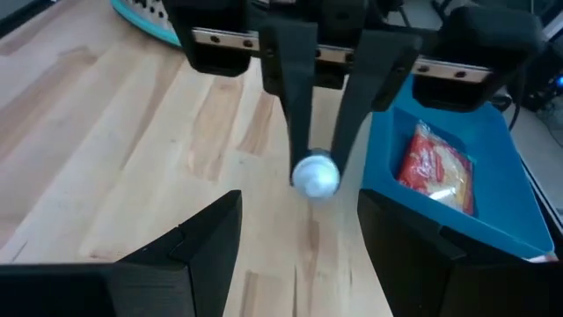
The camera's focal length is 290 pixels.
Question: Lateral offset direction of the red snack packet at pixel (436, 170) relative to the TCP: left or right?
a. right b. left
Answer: a

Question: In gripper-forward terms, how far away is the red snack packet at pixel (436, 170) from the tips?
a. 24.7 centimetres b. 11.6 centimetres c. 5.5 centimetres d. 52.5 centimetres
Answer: a

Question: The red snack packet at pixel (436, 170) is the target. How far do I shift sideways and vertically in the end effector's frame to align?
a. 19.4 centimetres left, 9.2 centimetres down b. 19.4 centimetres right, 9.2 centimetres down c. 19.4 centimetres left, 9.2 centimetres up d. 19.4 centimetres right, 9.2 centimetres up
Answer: b

